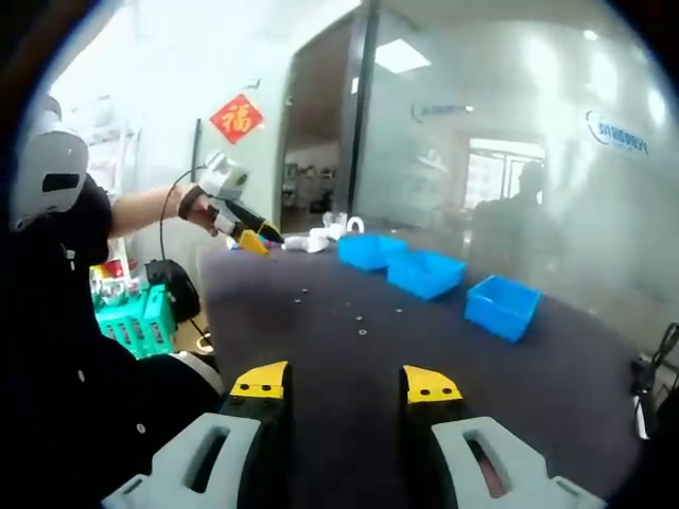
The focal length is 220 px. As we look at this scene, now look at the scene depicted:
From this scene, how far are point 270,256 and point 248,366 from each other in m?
0.39

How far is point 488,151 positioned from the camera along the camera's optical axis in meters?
0.53

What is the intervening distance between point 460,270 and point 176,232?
185.9 cm

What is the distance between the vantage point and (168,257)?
135.9 cm

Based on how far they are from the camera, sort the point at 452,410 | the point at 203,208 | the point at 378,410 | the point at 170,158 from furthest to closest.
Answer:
the point at 170,158
the point at 203,208
the point at 378,410
the point at 452,410

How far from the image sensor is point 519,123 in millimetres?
425

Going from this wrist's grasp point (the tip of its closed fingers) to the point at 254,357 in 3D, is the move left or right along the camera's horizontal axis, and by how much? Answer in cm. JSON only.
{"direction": "left", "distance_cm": 12.3}

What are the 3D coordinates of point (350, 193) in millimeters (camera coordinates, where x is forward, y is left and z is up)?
(1020, 2, 320)

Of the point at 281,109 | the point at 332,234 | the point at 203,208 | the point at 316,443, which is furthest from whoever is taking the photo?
the point at 281,109

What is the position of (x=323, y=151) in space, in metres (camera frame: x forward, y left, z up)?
(1.342, 0.184, 0.727)

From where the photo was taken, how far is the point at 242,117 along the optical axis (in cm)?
134.1

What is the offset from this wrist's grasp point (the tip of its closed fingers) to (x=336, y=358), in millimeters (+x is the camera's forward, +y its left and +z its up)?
(117, 28, -58)

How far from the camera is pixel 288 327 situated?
293 mm

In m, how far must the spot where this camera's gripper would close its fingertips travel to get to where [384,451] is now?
0.10

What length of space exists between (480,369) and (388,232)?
74.6cm

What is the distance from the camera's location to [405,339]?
288mm

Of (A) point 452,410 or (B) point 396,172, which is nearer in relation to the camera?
(A) point 452,410

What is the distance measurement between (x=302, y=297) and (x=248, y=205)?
1558 mm

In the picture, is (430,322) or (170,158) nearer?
(430,322)

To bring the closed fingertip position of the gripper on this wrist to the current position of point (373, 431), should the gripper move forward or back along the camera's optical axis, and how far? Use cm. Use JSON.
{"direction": "forward", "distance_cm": 2.7}

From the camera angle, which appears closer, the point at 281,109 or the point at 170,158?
the point at 170,158

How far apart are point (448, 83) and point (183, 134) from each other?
1.75m

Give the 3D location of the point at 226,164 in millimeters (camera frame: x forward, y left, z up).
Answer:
(295, 199, 155)

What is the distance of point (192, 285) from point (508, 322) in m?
1.83

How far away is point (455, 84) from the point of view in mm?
536

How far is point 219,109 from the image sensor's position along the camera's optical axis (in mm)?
1212

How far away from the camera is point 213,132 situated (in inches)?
49.94
